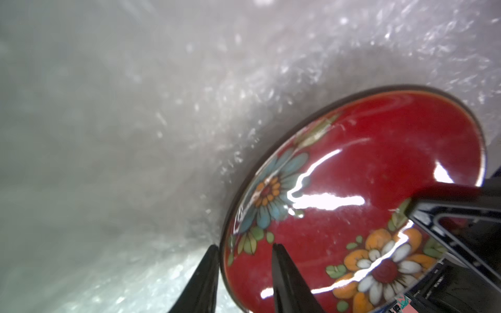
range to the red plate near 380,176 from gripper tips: 9.7 cm.
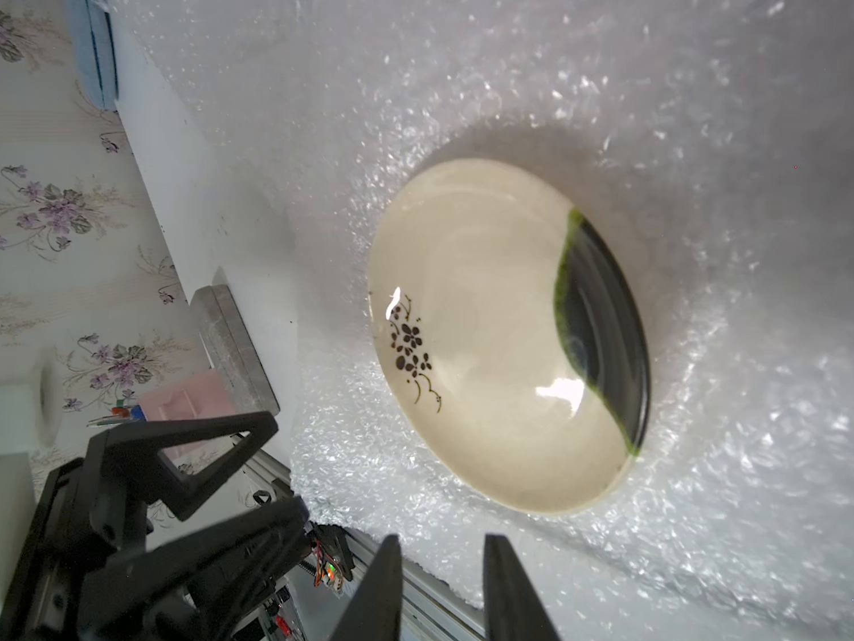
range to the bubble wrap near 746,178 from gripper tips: 12.5 cm.
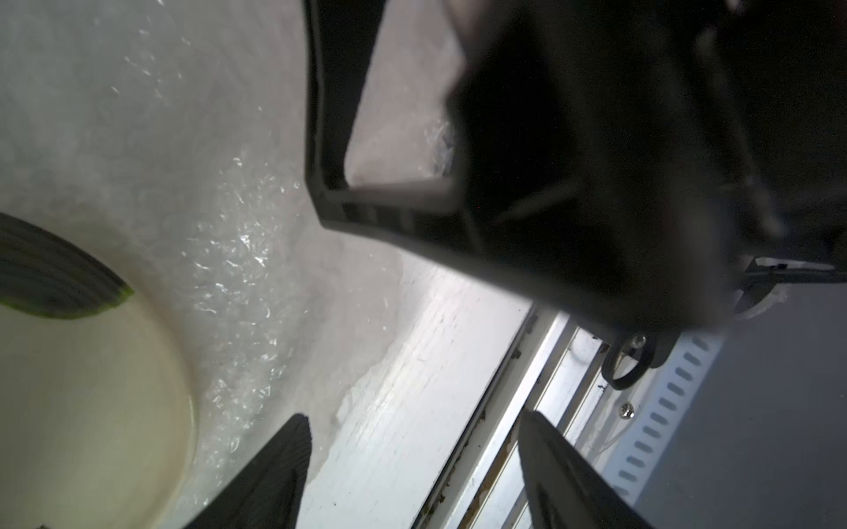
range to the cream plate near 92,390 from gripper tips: 14.5 cm.
